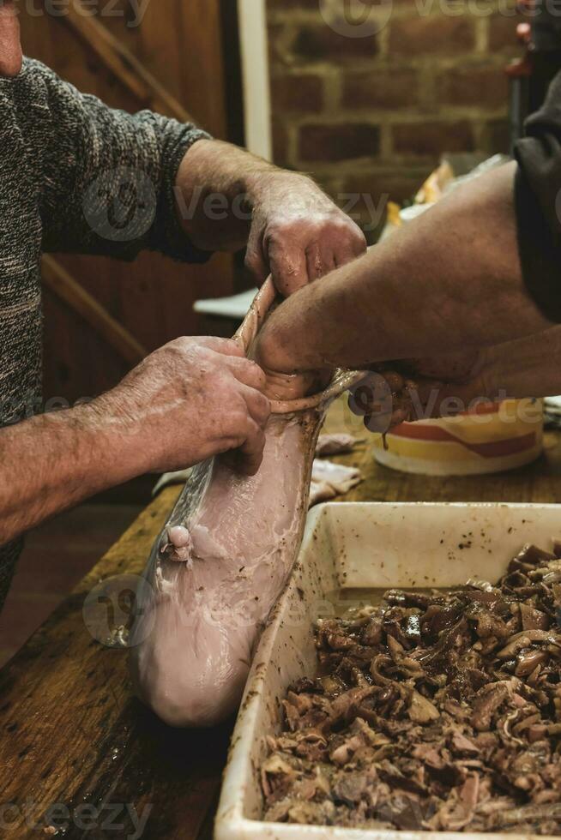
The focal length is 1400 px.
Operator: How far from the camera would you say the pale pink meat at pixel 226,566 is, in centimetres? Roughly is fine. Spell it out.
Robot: one hundred twenty-one centimetres
